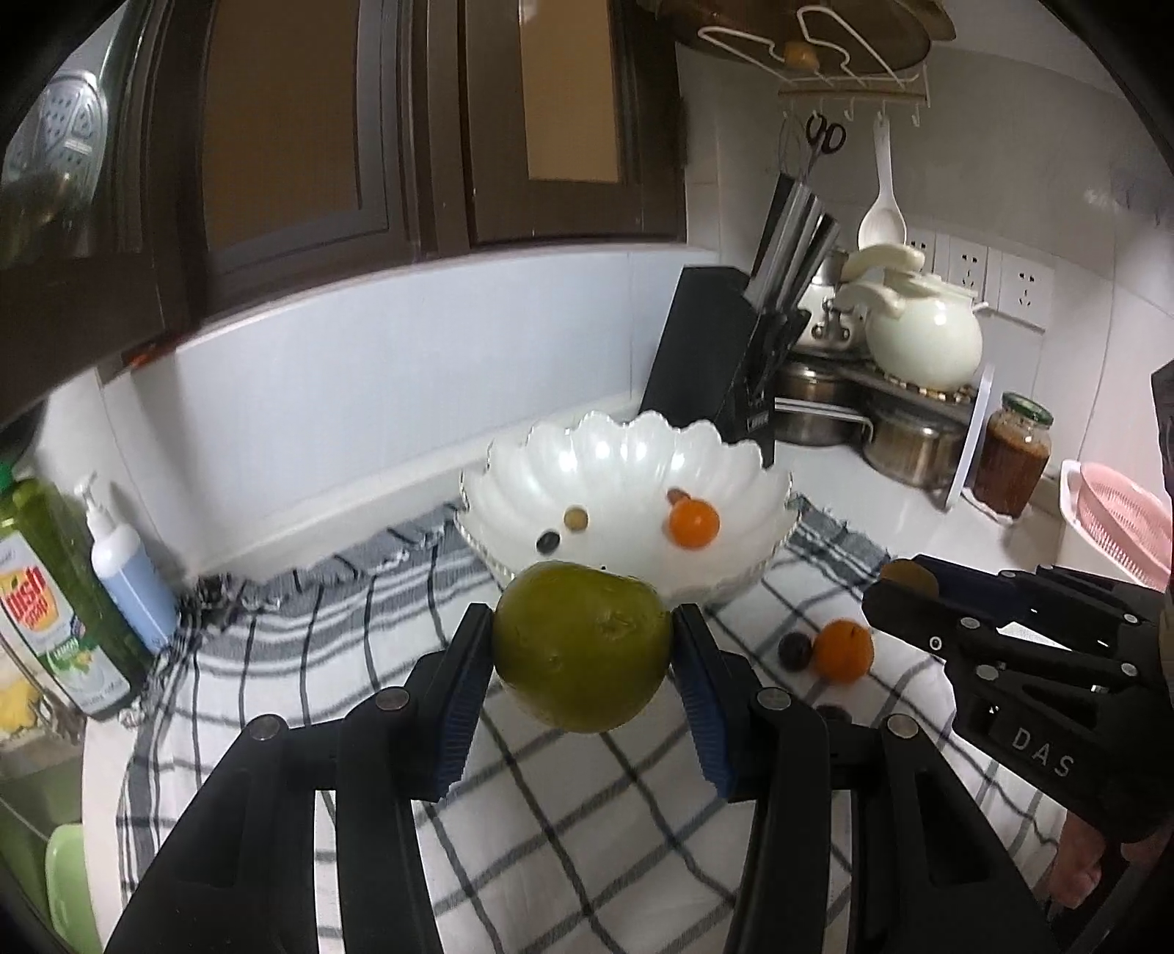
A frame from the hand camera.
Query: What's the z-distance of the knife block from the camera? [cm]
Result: Seen from the camera, the knife block lies at a depth of 44.6 centimetres.
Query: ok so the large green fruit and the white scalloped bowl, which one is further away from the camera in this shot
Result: Of the two, the large green fruit and the white scalloped bowl, the farther is the white scalloped bowl.
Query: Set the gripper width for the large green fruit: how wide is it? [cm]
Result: Edge to edge, the large green fruit spans 4.3 centimetres.
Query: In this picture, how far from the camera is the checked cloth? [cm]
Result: The checked cloth sits 19.1 centimetres from the camera.
